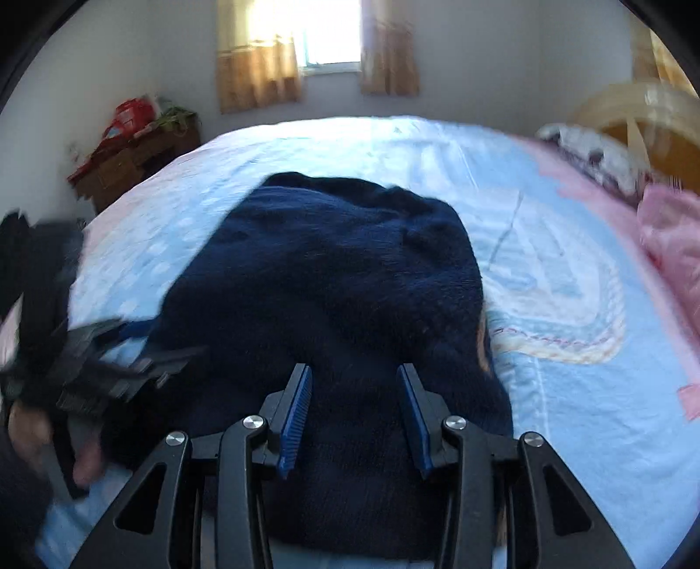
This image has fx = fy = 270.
<question>Estimate depth: pixel (238, 373). Use inches.</question>
<answer>5.7</answer>
<question>Is pixel (438, 144) at less than 11 in from the camera?</question>
<answer>no</answer>
<question>How far into the scene is pixel (137, 200), counting from the camera (inches)?</question>
<answer>19.6</answer>
<question>What's farther from the viewpoint: pixel (339, 128) or pixel (386, 380)?</question>
<answer>pixel (339, 128)</answer>
<question>For this image, determine the depth of pixel (177, 436). Use inches.</question>
<answer>2.5</answer>
